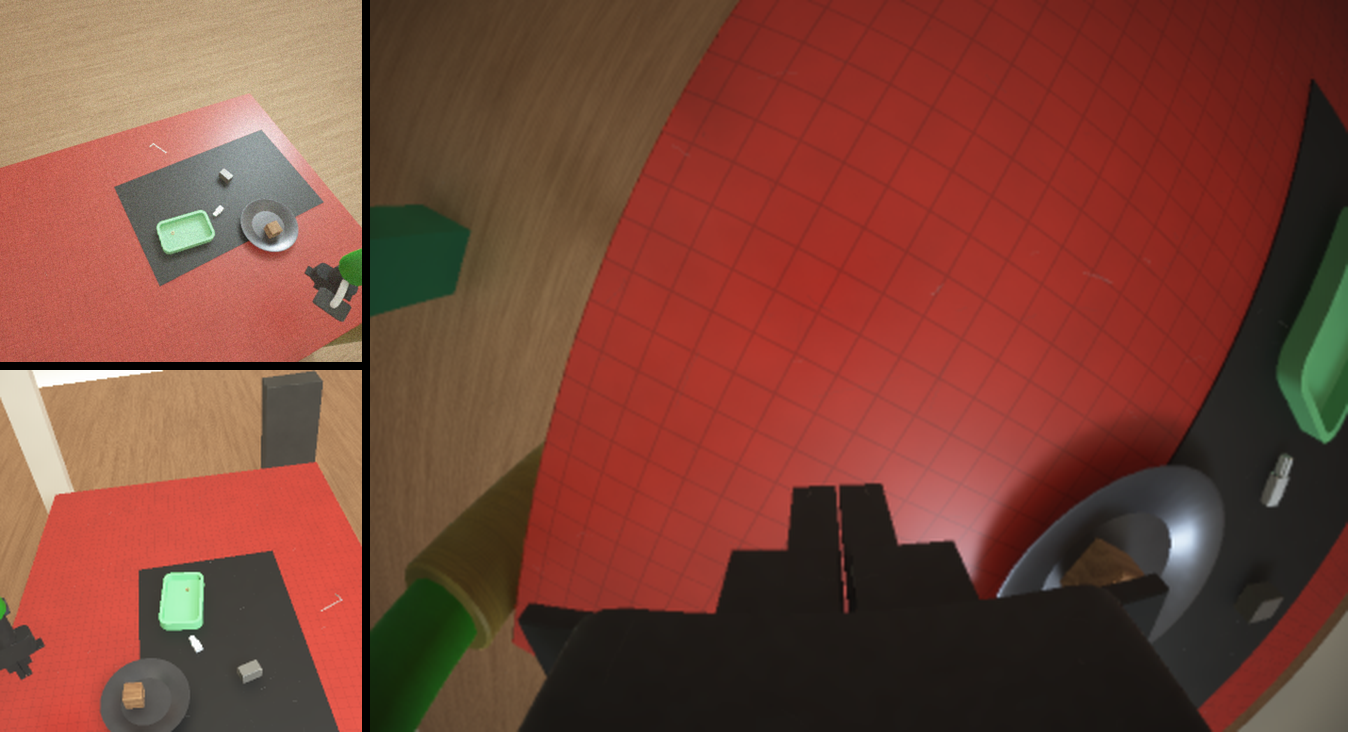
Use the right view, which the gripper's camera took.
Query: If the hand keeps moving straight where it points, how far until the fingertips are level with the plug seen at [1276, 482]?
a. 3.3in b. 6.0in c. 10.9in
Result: a
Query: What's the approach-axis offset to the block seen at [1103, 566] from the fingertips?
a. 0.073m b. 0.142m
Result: a
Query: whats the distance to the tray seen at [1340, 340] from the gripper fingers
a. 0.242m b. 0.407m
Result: b
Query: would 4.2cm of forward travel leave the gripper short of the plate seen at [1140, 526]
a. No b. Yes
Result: b
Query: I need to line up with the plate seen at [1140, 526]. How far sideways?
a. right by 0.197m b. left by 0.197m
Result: a
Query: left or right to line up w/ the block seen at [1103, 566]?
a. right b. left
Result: a
